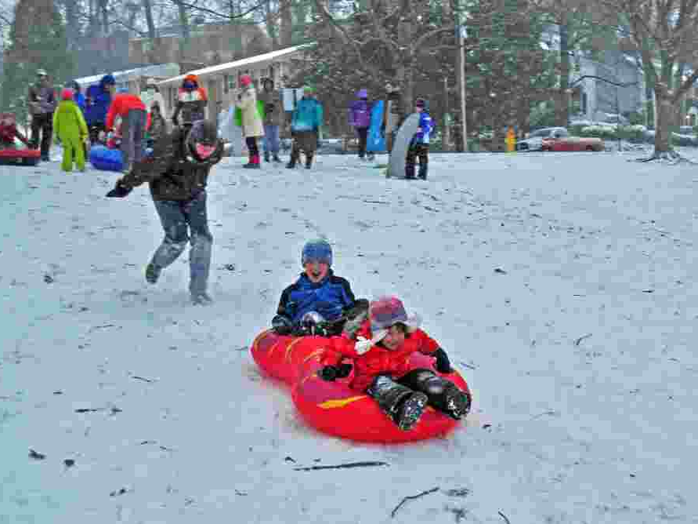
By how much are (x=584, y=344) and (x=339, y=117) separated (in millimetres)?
22968

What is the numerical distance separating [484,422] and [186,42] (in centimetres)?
4583

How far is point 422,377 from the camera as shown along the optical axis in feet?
13.8

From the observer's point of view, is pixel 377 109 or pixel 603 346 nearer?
pixel 603 346

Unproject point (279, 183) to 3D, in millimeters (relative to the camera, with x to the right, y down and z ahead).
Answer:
(-1117, -1263, 12677)

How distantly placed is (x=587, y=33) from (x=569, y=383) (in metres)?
34.9

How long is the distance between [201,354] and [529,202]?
26.5ft

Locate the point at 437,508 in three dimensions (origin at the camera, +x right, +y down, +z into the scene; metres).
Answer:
(0.39, 1.08, 3.43)

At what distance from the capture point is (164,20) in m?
25.1

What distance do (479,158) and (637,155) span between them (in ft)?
19.6

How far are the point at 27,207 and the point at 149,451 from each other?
23.7 ft

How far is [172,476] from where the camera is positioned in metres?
3.67

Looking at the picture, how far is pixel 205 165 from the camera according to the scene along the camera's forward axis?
251 inches

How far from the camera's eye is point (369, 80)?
26.2 m

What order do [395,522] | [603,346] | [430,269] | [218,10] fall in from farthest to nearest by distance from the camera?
[218,10]
[430,269]
[603,346]
[395,522]

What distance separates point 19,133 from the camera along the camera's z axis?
581 inches

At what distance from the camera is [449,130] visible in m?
28.5

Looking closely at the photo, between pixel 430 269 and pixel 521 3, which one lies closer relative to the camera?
pixel 430 269

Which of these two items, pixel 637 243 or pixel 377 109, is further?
pixel 377 109

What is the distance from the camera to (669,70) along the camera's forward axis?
19916 millimetres

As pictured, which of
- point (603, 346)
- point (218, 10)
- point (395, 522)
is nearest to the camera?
point (395, 522)

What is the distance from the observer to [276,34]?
45.7m

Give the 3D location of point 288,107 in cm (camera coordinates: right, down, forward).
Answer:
(-147, -375, 1926)
